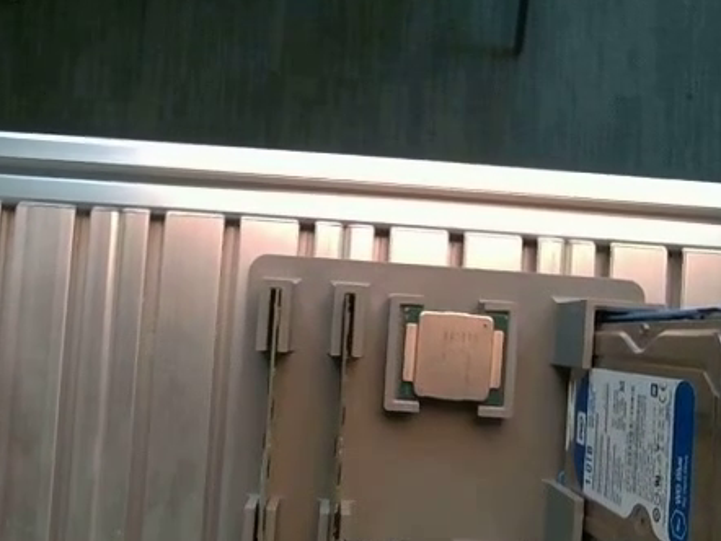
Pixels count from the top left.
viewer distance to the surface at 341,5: 123.4 centimetres
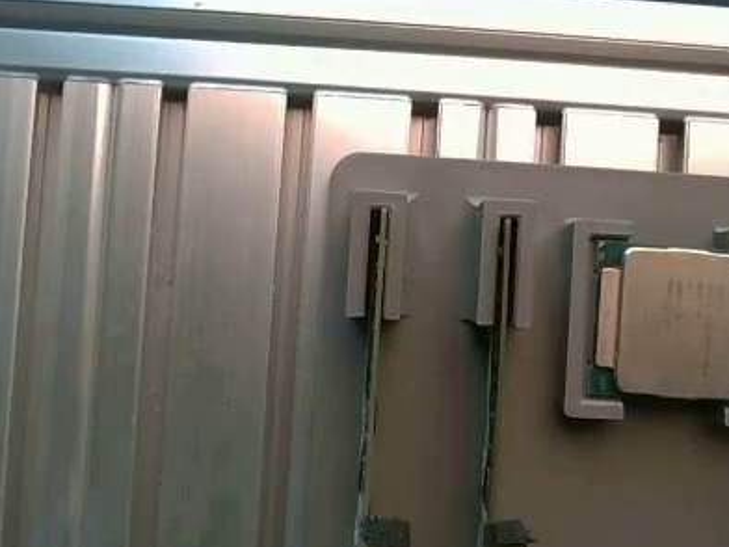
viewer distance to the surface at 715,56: 23.1 centimetres
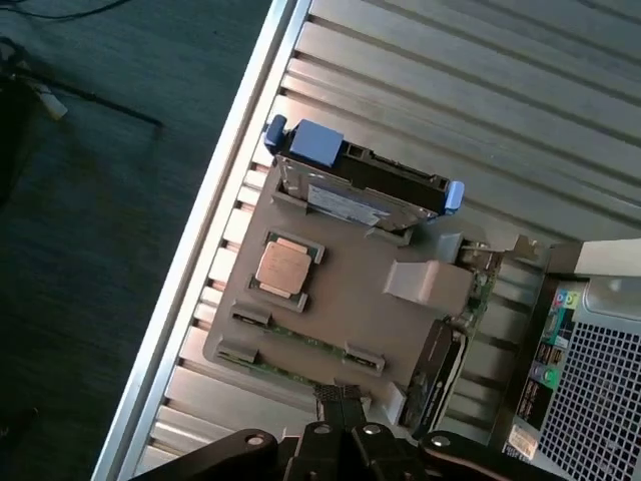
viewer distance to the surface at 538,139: 39.5 centimetres
